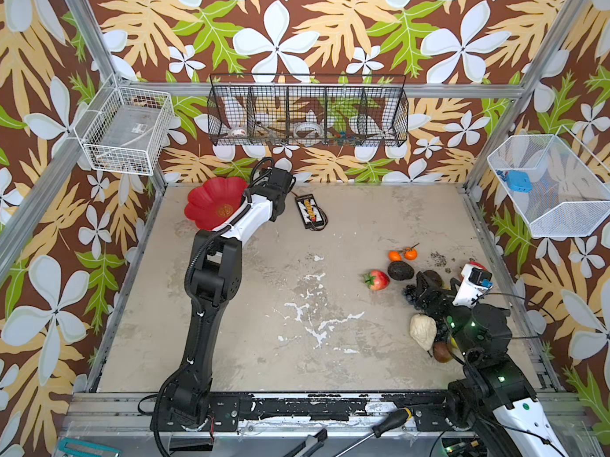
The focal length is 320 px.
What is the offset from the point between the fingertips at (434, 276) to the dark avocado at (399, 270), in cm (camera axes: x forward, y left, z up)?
16.1, 3.4, -1.4
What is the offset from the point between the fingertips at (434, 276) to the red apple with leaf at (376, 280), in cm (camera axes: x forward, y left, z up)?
14.8, 10.7, -4.0
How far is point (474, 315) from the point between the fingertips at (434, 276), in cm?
20.4
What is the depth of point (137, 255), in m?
1.076
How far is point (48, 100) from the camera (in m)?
0.696
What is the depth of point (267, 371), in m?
0.824
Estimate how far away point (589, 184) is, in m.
0.744
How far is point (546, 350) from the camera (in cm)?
89.2
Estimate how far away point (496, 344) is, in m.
0.561
